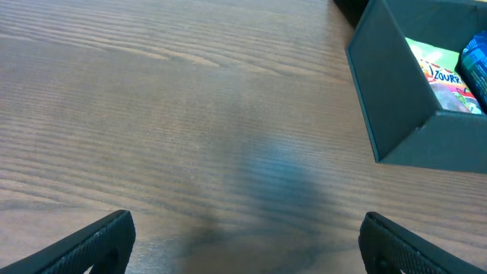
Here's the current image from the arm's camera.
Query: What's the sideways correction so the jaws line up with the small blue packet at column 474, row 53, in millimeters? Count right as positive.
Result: 284
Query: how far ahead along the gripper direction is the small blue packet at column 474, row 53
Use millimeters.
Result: 249
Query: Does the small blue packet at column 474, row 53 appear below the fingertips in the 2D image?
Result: no
